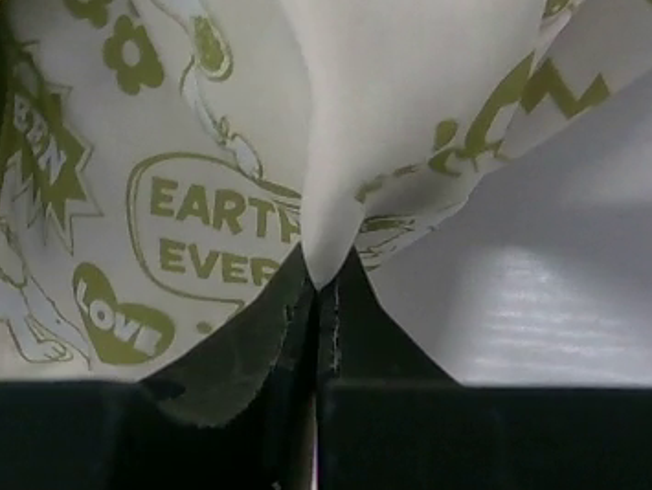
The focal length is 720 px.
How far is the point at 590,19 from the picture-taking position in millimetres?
109

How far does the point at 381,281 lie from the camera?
171 millimetres

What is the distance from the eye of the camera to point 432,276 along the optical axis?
0.530 ft

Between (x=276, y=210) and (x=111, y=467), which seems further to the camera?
(x=276, y=210)

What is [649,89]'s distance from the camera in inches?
4.66

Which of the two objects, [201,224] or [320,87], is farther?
[201,224]

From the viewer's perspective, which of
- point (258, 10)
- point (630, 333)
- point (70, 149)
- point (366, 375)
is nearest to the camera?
point (366, 375)

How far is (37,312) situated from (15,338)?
1.6cm

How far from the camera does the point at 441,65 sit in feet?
0.311

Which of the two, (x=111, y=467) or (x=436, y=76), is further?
(x=436, y=76)

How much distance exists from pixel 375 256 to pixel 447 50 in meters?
0.061

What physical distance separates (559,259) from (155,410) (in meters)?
0.116

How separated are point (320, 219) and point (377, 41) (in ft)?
0.097

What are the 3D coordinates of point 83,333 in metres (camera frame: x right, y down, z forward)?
(-0.062, 0.022, 0.189)

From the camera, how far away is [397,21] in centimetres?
9.4

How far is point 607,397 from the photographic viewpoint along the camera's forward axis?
0.034 metres

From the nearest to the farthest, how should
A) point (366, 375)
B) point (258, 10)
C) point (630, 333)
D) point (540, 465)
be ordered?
point (540, 465) < point (366, 375) < point (258, 10) < point (630, 333)

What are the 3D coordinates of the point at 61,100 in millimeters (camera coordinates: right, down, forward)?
(-61, -33, 165)

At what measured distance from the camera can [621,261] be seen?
5.26 inches

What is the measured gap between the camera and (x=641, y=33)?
10.8cm

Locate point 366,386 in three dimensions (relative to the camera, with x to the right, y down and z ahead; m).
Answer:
(0.002, 0.007, 0.035)
